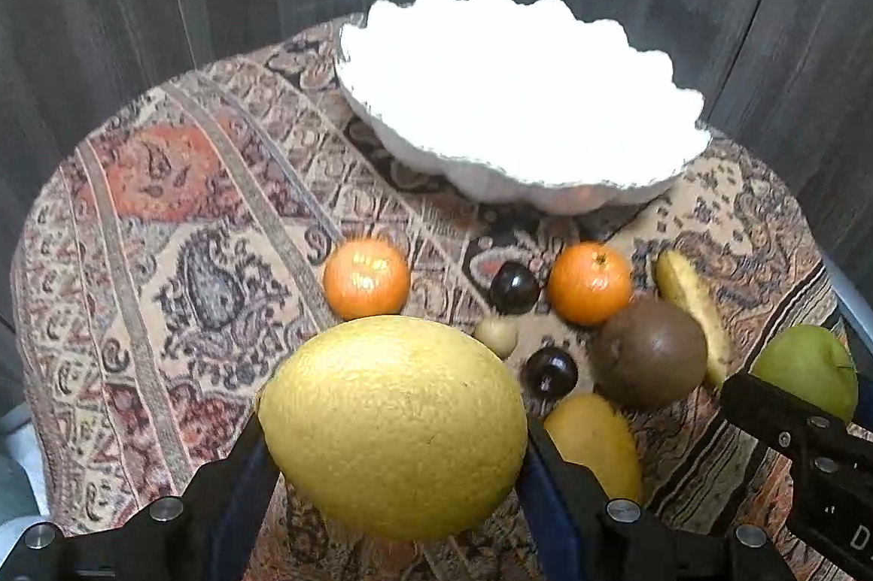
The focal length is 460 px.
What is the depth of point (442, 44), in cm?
33.7
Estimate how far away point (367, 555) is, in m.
0.18
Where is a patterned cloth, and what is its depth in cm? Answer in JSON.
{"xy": [171, 255], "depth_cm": 27.1}
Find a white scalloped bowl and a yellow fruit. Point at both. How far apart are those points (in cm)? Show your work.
White scalloped bowl: pixel (535, 105), depth ≈ 35.8 cm
Yellow fruit: pixel (393, 421), depth ≈ 8.4 cm
Difference across the image ≈ 22.5 cm
Depth difference = 35.8 − 8.4 = 27.4 cm
Total distance = √(difference across the image² + depth difference²) = √(22.5² + 27.4²) = 35.5 cm
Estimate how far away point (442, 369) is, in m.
0.09
